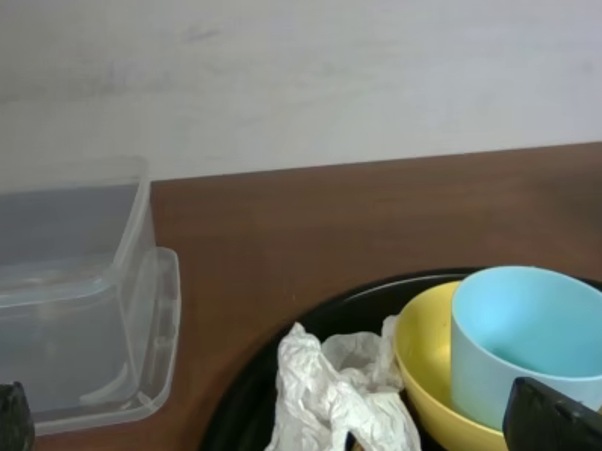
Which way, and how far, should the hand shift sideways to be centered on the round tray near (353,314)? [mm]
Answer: Right 59 mm.
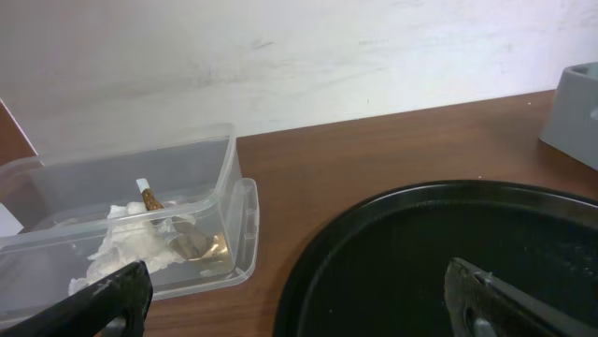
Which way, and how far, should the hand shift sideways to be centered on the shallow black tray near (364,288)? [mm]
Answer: Right 62 mm.
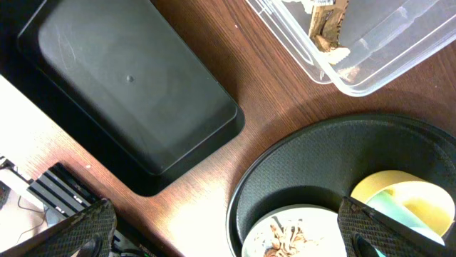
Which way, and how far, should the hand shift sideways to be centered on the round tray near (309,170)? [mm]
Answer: Right 116 mm.
